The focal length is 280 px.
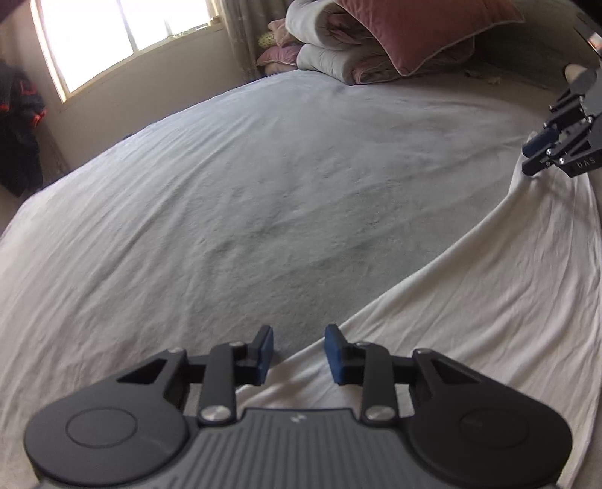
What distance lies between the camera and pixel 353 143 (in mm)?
343

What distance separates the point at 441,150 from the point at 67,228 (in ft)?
2.147

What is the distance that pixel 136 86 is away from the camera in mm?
1511

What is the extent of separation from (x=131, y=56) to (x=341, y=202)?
2.300 metres

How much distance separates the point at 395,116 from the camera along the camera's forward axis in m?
0.384

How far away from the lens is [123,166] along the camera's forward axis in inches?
23.39

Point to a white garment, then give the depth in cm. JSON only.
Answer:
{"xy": [490, 302], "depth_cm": 15.0}

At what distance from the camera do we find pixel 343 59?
610 millimetres

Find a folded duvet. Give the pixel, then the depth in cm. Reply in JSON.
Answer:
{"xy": [338, 44], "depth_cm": 58.4}

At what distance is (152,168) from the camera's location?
0.485 meters

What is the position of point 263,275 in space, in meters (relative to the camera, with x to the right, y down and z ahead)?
(-0.027, 0.008, 0.210)

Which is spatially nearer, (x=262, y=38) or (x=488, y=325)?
(x=488, y=325)

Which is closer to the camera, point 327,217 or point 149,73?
point 327,217

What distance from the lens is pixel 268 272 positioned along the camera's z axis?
212 millimetres

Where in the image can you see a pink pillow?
(421,29)

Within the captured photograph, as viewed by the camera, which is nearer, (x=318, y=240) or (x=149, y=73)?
(x=318, y=240)

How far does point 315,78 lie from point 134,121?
1642 millimetres

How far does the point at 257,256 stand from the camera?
22.8cm

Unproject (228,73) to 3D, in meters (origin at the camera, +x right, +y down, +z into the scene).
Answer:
(-0.529, -1.440, 1.708)

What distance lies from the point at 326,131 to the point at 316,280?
0.287 m

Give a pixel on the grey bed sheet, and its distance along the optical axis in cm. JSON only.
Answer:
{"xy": [245, 189], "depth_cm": 31.4}
